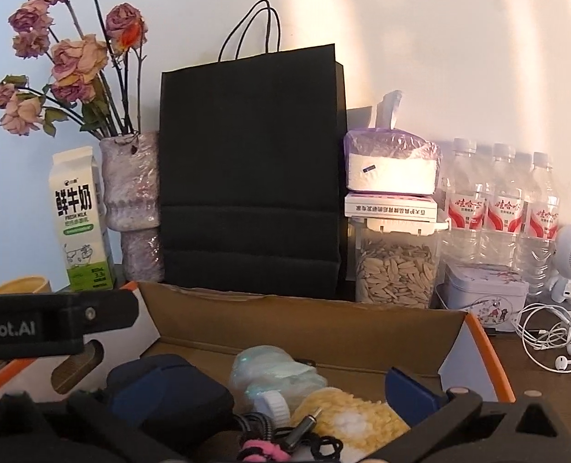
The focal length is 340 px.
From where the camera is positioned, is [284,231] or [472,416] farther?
[284,231]

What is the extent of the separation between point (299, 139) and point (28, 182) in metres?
0.756

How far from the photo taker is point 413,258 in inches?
15.20

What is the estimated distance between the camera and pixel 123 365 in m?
0.252

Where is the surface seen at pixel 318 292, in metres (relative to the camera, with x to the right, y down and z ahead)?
(0.042, 0.077, 0.430)

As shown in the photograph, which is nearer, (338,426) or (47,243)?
(338,426)

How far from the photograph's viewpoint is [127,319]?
5.96 inches

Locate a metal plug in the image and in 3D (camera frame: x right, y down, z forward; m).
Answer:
(303, 430), at (0.010, 0.098, 0.148)

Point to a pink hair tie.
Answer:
(260, 450)

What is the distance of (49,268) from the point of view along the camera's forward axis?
0.752m

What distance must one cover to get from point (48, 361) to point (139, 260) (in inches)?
12.40

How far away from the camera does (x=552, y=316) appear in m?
0.350

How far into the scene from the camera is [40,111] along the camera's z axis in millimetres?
417

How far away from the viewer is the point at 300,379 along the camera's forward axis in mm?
207

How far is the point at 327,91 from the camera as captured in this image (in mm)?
370

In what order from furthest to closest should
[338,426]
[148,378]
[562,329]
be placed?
[562,329]
[338,426]
[148,378]

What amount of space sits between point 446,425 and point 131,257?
0.538m

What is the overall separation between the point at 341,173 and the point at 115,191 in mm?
332

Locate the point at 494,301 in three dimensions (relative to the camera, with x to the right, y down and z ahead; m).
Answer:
(0.253, 0.074, 0.351)
